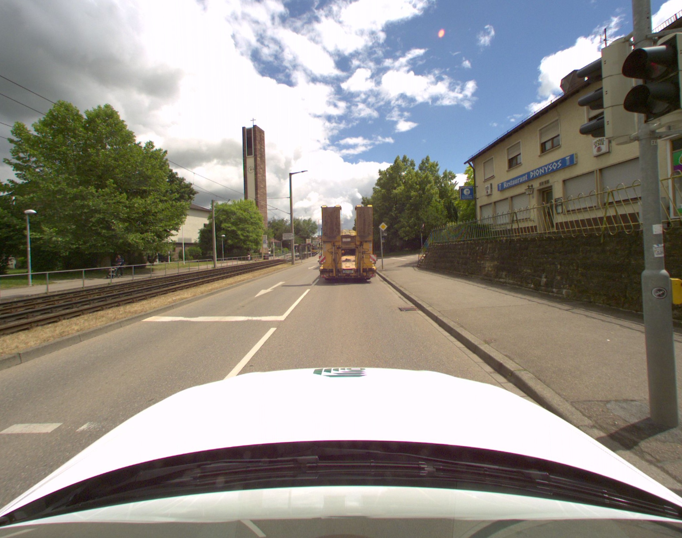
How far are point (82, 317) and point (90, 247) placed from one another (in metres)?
23.6

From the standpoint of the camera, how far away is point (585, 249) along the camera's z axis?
7.29 m

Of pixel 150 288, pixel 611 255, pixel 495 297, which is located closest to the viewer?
pixel 611 255

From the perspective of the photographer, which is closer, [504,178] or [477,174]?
[504,178]

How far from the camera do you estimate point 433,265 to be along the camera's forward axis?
1823 cm

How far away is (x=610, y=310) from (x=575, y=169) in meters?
11.1

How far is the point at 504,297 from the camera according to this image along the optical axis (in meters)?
8.20

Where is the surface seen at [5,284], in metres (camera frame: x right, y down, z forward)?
(-17.67, 0.79, 16.59)

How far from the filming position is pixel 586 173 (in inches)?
547

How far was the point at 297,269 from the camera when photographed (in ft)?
83.8

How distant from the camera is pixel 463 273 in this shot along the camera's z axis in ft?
45.6

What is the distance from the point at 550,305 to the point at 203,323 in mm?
7434

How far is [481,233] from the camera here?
64.1ft

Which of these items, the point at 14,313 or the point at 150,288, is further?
the point at 150,288

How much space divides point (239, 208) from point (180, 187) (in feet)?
92.3

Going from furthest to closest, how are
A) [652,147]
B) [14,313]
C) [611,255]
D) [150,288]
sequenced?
[150,288]
[14,313]
[611,255]
[652,147]

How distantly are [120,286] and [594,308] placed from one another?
20184 mm

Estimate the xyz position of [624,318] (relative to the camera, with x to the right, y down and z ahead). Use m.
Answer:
(4.83, 0.81, 5.60)

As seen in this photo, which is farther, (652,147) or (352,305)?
(352,305)

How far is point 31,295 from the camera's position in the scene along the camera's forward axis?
1335cm

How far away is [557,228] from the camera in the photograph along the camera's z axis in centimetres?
1579

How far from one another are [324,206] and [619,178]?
38.0 ft

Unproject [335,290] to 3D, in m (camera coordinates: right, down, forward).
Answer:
(-0.23, 0.77, 11.96)
